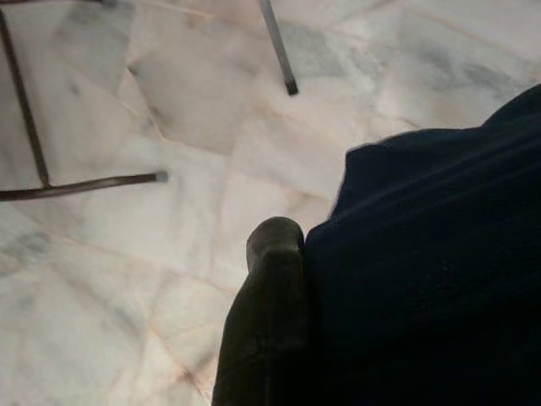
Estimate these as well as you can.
closer one? the point at column 276, row 282 / the point at column 53, row 95
Answer:
The point at column 276, row 282.
Can you tell how far the point at column 171, row 372 is from the camera? In inches, please.
Answer:
About 30.8 inches.
camera to the point at column 264, row 186 distance pls
In inches, please.
Answer:
About 30.1 inches.
What depth would a depth sensor at the camera report for the point at column 214, row 57? In inches, please.
Answer:
About 31.7 inches.
